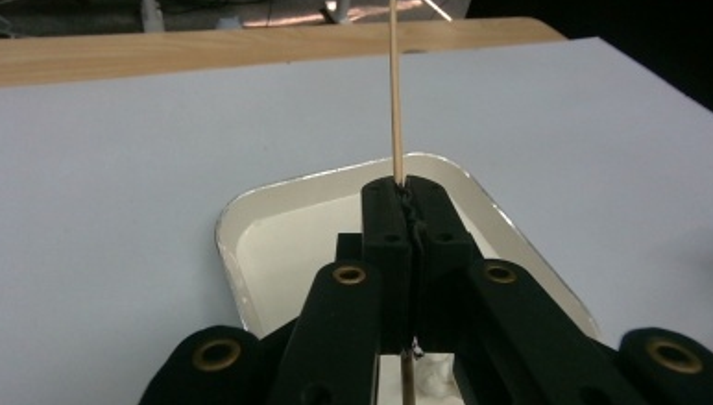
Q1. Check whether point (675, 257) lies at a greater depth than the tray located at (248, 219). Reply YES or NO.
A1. YES

